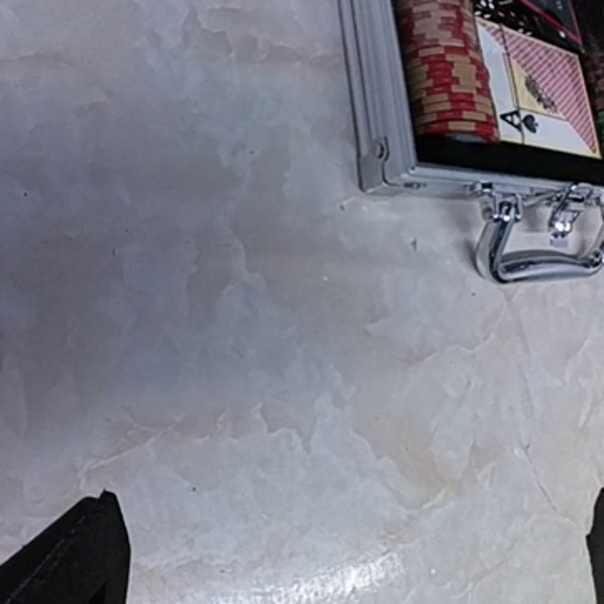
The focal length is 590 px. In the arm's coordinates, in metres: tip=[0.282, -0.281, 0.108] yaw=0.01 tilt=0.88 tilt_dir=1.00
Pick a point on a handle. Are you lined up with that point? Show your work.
Handle: at (523, 265)
Going straight down, the gripper lands at: (182, 465)
Offset right in the image ≈ 0.158 m
Offset up in the image ≈ 0.078 m
Image right, in the arm's axes = (cos(yaw), sin(yaw)) = (cos(0.01), sin(0.01)) = (1.000, 0.010)
Image up, in the arm's axes = (-sin(yaw), cos(yaw)) = (-0.010, 1.000)
Move = offset right × image right + offset up × image up = 0.158 × (1.000, 0.010) + 0.078 × (-0.010, 1.000) = (0.157, 0.080) m
Target = tip + move = (0.282, -0.281) + (0.157, 0.080) = (0.439, -0.201) m
Distance to move = √(0.157² + 0.080²) = 0.176 m
Lined up (within 0.02 m)? 0.176 ≥ 0.02, so no
